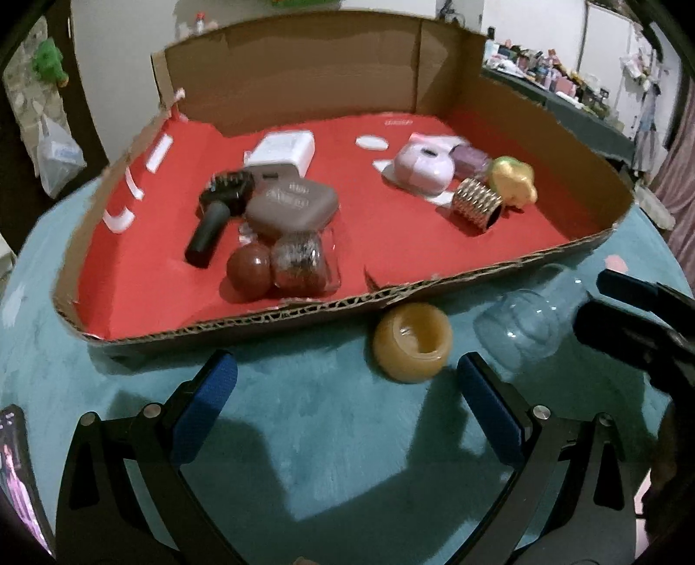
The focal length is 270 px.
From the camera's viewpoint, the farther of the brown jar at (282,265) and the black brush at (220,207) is the black brush.
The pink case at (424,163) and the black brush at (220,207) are 139 millimetres apart.
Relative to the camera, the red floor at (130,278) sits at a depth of 113 millimetres.
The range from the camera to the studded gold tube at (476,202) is 153 millimetres.
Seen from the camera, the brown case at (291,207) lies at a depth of 146 millimetres.
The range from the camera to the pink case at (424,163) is 169 millimetres.
